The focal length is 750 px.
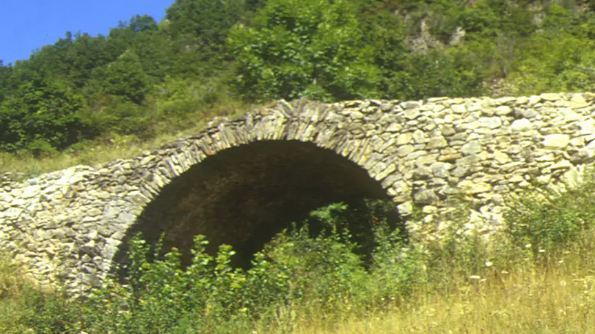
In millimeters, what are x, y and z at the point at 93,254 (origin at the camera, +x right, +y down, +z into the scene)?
(-3262, 1403, 11873)

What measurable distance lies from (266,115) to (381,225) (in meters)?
2.35

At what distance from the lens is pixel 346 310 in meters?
6.98

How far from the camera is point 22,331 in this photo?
736cm

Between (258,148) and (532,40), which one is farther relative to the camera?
(532,40)

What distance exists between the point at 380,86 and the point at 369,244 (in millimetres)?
13043

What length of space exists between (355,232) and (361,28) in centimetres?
2029

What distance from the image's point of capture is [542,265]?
6.66 m

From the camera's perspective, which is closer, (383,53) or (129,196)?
(129,196)

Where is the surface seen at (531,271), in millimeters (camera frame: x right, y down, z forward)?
(1986, 887, 6445)

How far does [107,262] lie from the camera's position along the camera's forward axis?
38.1 feet

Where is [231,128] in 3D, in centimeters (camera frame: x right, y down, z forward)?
(-98, -56, 1104)

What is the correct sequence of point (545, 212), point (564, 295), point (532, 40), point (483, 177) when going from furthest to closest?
1. point (532, 40)
2. point (483, 177)
3. point (545, 212)
4. point (564, 295)

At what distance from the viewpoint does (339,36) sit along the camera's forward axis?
80.3 feet

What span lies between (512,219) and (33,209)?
863cm

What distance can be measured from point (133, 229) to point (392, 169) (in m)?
4.21

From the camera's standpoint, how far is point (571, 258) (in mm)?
6571

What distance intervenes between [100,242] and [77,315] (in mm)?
4558

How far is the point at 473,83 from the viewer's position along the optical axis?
23401mm

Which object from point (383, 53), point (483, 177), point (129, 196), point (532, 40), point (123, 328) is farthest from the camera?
point (532, 40)

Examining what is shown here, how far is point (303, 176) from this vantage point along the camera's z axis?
12674 mm

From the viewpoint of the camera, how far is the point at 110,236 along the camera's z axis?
11657 millimetres

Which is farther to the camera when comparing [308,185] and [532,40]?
[532,40]
